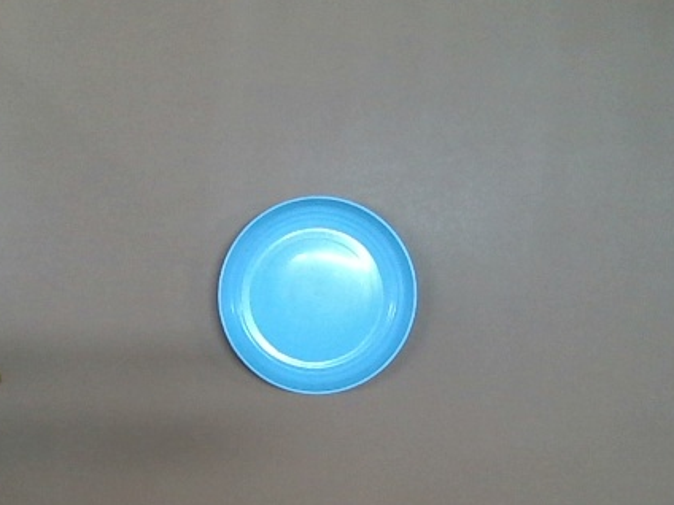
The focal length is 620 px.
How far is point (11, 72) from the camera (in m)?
0.620
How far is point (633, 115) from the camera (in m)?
0.600
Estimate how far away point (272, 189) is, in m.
0.624
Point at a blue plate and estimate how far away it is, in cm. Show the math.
Position in the image: (317, 297)
Edge pixels: (317, 197), (317, 393)
Apparent size = 393 - 197 = 196 px
Physical size: about 19.5 cm
Distance from the camera = focal length * physical size / apparent size = 620 * 19.5 / 196 = 61.7 cm
